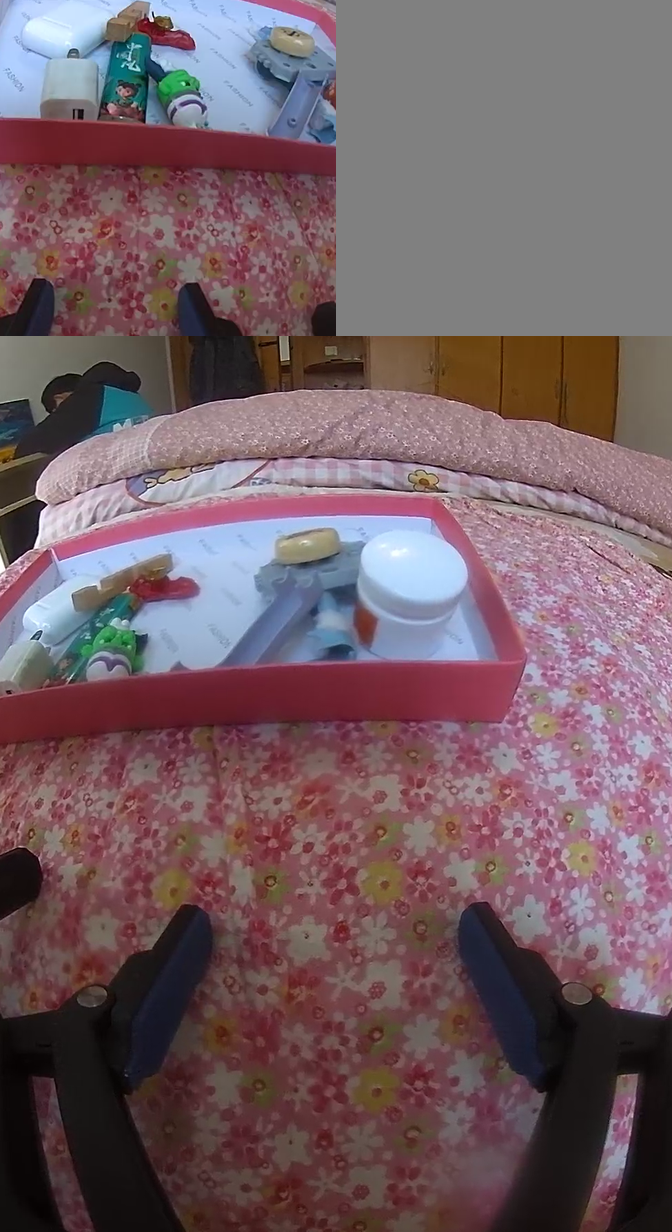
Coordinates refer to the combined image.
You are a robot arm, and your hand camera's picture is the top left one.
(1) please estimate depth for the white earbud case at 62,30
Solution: roughly 6.5in
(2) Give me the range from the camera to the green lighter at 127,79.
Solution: roughly 6.6in
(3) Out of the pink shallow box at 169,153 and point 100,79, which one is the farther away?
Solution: point 100,79
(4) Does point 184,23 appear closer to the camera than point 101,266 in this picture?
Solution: no
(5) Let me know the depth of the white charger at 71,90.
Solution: roughly 5.4in
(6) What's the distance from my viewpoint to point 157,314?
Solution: roughly 4.6in
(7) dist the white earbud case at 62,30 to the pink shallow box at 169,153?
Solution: roughly 3.7in
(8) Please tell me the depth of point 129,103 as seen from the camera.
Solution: roughly 6.2in
